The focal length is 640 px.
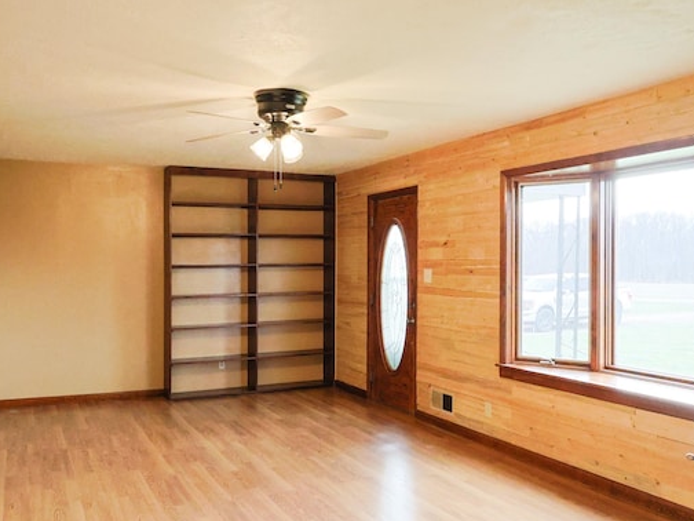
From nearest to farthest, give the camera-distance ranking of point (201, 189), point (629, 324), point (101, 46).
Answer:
point (101, 46) < point (629, 324) < point (201, 189)

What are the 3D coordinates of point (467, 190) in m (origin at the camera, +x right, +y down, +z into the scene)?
(1.00, -0.58, 5.37)

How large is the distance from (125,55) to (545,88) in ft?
7.79

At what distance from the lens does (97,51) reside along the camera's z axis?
306 cm

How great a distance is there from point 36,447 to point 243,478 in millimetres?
1891

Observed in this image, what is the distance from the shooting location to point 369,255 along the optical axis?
6906mm

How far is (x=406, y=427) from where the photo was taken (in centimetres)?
568

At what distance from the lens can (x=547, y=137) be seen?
4.58 m

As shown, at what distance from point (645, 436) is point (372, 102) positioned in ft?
8.58

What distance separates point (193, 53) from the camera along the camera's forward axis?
10.2 ft

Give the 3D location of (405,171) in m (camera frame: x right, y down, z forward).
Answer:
(0.56, -0.86, 6.23)

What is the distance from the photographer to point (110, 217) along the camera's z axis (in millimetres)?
6785

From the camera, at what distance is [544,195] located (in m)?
4.91

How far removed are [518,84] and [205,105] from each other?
6.32 feet

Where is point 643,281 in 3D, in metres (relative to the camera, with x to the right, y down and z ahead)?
(1.98, 0.14, 4.37)

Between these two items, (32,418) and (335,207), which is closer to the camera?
(32,418)

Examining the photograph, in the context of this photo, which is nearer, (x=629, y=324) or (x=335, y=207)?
(x=629, y=324)

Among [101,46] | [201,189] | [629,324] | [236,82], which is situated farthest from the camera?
[201,189]

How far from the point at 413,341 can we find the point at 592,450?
2244mm

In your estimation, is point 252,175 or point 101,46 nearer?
point 101,46

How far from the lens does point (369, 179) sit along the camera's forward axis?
6882 millimetres

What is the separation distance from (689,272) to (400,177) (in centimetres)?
289

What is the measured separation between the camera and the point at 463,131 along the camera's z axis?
509 centimetres
